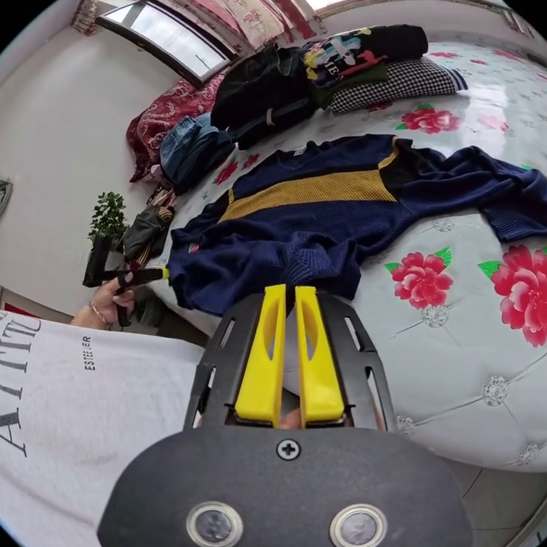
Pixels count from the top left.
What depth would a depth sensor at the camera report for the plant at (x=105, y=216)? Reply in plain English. It's about 1007 mm away.
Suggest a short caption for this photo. Gripper facing a sweater to fold
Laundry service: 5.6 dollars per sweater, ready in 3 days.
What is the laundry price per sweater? 5.6 dollars
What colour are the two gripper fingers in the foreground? Yellow
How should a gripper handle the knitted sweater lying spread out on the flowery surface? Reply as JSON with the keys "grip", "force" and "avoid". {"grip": "pinch a fold of the fabric", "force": "gentle", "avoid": "snagging or stretching the knit"}
